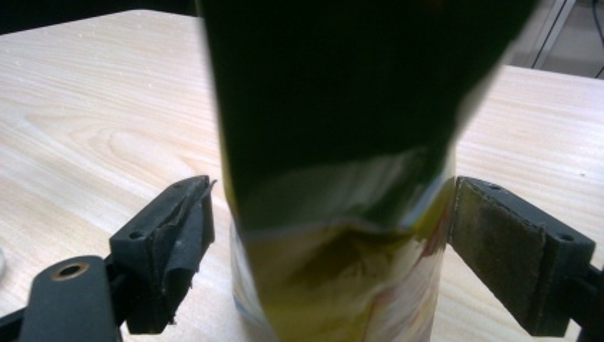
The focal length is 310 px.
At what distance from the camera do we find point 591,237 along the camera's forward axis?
0.581ft

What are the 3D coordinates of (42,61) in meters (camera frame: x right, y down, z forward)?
(-0.306, -0.129, 0.363)

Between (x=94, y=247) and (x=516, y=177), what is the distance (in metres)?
0.27

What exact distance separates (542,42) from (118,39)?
62.87 inches

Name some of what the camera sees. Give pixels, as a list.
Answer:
- pouch (342, 214)

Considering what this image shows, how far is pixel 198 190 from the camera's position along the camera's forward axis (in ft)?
0.28

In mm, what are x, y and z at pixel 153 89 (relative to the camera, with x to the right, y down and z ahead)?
(-151, -83, 313)

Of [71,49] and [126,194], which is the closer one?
[126,194]

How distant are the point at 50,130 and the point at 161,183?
0.13 m

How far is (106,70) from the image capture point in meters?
0.35

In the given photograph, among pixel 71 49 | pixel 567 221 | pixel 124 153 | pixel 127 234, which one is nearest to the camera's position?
pixel 127 234

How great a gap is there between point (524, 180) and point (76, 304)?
259 millimetres

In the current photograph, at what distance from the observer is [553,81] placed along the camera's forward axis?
38.0 centimetres

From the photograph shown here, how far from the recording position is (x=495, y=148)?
0.25 metres

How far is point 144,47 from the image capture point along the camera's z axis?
0.42 meters

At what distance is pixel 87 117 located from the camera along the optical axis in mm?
262

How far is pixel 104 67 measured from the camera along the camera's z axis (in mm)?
355

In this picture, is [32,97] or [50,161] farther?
[32,97]
